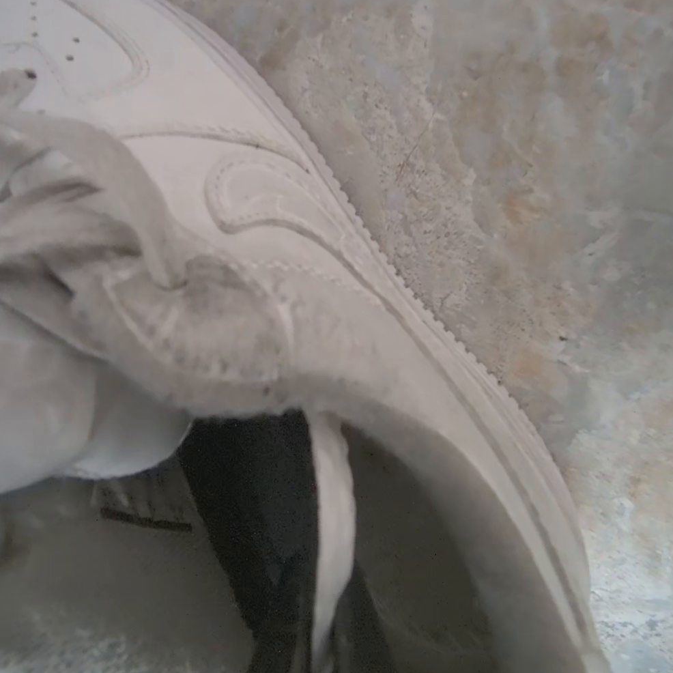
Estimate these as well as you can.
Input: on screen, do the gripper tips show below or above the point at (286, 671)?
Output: Above.
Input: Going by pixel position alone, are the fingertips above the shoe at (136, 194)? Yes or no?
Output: No.
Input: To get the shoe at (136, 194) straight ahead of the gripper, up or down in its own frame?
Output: Up.
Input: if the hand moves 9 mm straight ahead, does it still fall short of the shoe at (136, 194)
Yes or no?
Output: Yes.
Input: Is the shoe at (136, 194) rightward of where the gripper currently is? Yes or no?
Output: No.
